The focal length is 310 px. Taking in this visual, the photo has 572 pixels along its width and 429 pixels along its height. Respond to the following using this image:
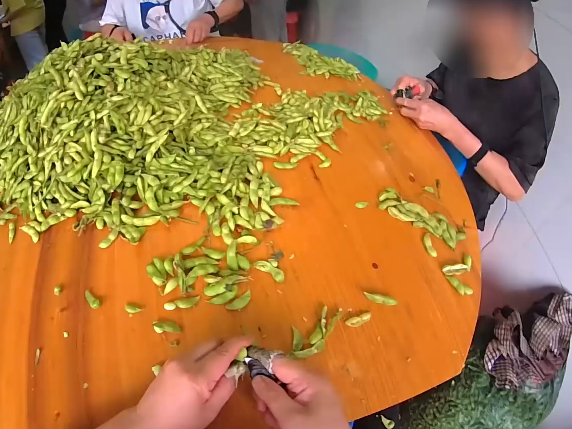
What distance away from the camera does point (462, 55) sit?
725 mm

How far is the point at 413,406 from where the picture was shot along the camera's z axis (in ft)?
2.639

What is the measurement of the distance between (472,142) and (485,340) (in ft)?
1.763

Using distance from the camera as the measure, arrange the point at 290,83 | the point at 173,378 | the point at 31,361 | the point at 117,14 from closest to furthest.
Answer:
the point at 173,378, the point at 31,361, the point at 290,83, the point at 117,14

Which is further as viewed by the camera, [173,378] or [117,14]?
[117,14]

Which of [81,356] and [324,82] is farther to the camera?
[324,82]

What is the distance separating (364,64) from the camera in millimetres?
1667

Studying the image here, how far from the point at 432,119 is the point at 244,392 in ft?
2.203

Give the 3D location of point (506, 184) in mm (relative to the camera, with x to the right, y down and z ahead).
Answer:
(555, -87, 640)

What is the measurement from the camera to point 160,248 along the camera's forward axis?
0.405 metres

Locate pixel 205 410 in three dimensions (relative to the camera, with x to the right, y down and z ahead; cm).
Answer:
(-6.9, 17.5, 23.4)

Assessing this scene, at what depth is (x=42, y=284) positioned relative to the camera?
0.340 meters

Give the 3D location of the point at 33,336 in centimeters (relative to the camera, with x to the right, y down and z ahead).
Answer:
(-33.2, 15.8, 29.1)

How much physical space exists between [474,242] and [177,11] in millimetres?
1156

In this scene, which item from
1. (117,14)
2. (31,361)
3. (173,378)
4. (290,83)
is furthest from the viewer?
(117,14)

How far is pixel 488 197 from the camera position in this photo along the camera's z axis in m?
0.778

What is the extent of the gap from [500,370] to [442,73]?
0.888 metres

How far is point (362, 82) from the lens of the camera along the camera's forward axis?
0.809 m

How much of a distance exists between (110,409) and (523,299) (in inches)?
51.83

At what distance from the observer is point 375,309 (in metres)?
0.390

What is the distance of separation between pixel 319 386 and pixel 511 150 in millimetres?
714

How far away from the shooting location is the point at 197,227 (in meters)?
0.437
